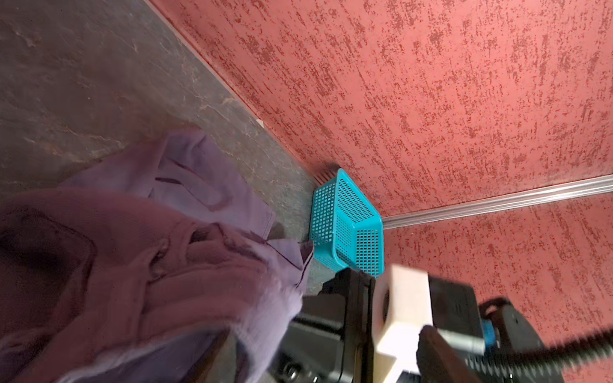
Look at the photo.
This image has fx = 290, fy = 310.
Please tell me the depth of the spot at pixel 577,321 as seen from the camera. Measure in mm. 693 mm.
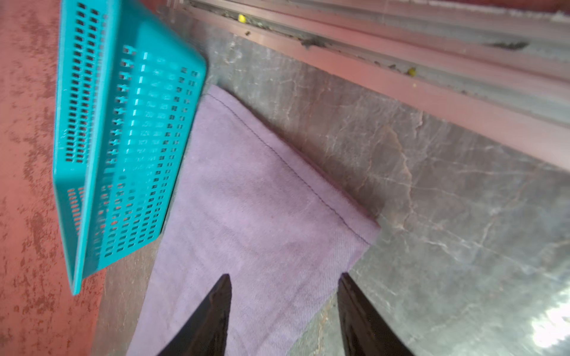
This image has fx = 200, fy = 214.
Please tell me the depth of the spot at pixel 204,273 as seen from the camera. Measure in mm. 257 mm.
